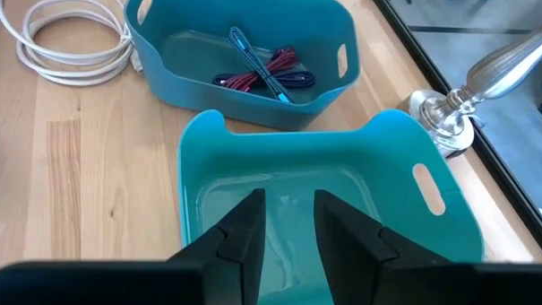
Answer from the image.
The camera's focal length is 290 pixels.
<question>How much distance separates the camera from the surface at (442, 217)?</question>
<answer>31.4 cm</answer>
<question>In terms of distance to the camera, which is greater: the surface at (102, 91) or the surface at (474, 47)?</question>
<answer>The surface at (474, 47)</answer>
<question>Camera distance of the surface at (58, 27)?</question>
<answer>40.4 cm</answer>
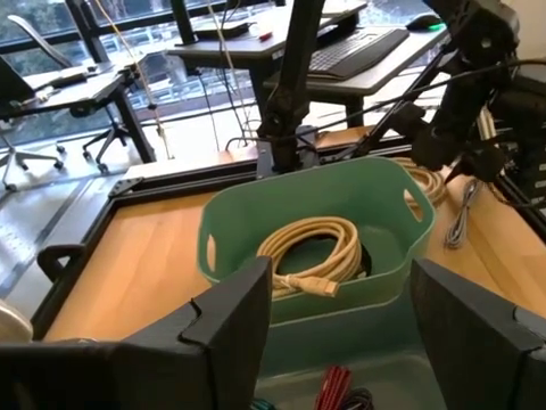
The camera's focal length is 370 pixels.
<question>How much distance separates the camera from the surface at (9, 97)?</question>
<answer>207.7 cm</answer>
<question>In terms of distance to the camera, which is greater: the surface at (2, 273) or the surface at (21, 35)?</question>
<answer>The surface at (21, 35)</answer>
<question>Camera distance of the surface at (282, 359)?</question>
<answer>40.0 cm</answer>
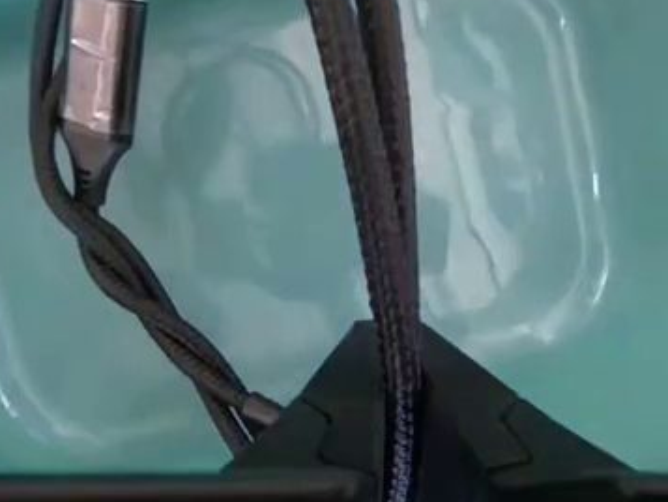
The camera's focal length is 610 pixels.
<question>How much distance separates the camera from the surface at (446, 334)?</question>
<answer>23.1 cm</answer>
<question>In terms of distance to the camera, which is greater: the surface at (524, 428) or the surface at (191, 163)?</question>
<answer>The surface at (191, 163)</answer>
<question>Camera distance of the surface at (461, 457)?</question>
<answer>6.8 cm</answer>
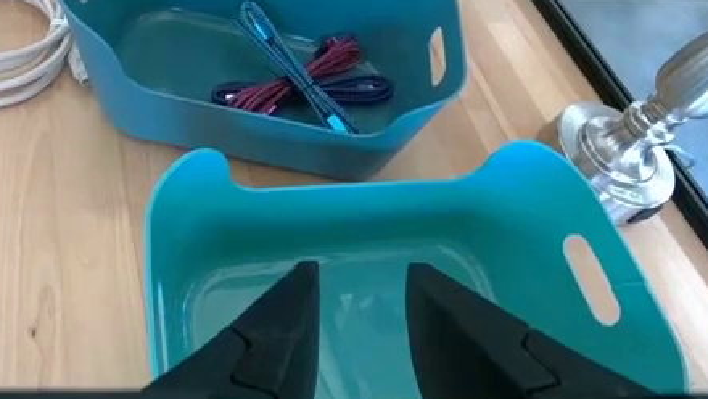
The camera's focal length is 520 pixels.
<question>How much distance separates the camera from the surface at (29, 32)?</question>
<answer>41.3 cm</answer>
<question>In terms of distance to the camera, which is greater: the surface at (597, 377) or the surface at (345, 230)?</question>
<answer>The surface at (345, 230)</answer>
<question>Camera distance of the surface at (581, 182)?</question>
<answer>34.7 cm</answer>
